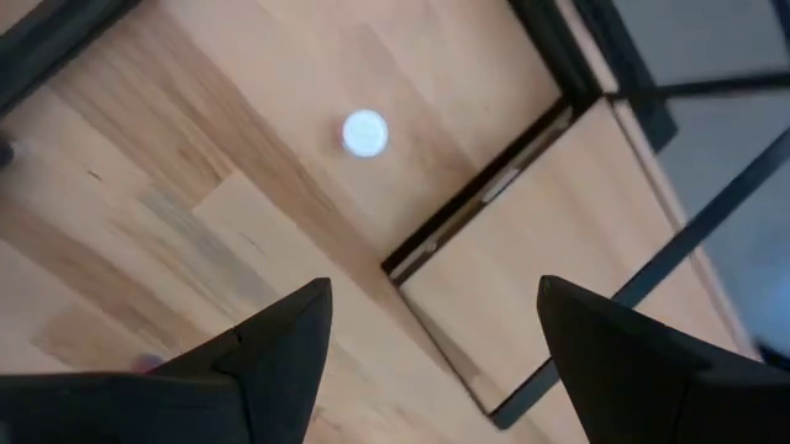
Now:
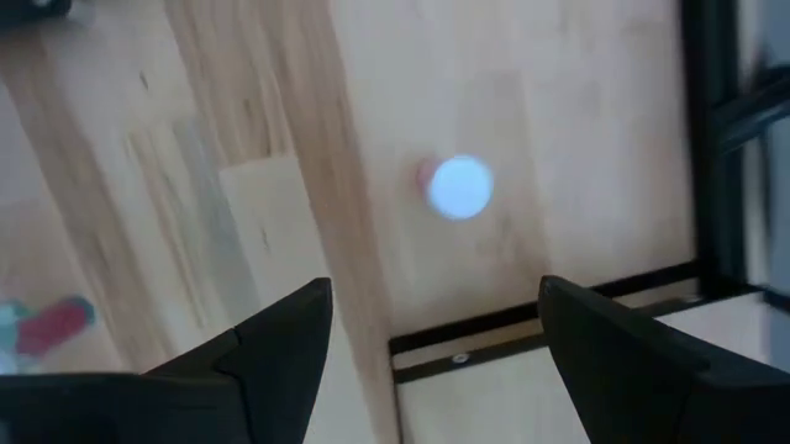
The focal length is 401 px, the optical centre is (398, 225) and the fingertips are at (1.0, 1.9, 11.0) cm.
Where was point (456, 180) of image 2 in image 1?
[360, 128]
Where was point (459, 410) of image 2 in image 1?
[449, 281]
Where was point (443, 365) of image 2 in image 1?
[423, 258]
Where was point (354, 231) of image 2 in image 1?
[313, 202]
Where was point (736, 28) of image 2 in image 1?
out of view
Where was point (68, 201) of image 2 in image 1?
[94, 292]
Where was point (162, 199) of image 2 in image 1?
[160, 253]
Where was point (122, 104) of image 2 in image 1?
[90, 201]
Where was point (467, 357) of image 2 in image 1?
[435, 244]
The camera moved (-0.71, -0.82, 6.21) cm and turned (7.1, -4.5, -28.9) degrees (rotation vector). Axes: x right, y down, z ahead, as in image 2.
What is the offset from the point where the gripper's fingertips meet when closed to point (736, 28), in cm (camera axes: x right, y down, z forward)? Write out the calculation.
Match in image 1: out of view, so can't triangulate
Depth ≈ 21.0 cm
Right of the camera ≈ 17.9 cm
Down from the camera ≈ -10.4 cm
Offset = (right, down, depth) − fingertips = (17.9, -10.4, 21.0) − (1.0, 1.9, 11.0) = (16.9, -12.3, 10.0) cm
Between the fingers? no
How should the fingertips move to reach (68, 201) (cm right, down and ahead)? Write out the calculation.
Match in image 1: (94, 292)
Lens distortion: small
With the camera's turn undone = (94, 292) rotated by (-7.1, 4.5, 28.9) degrees = (132, 195)
Shift in x = 132 − 68 = 64 px
Pixels from centre = 132 − 398 = -266 px
Depth = (focal length × move right − pixels from centre × move ahead) / shift = (401 × (-0.71) − (-266) × 6.21) / 64 = (-284.71 − (-1651.86)) / 64 = 1367.15 / 64 = 21.4 cm
Right of the camera ≈ -17.9 cm
Down from the camera ≈ -1.3 cm
Offset = (right, down, depth) − fingertips = (-17.9, -1.3, 21.4) − (1.0, 1.9, 11.0) = (-18.9, -3.2, 10.4) cm
Between the fingers? no
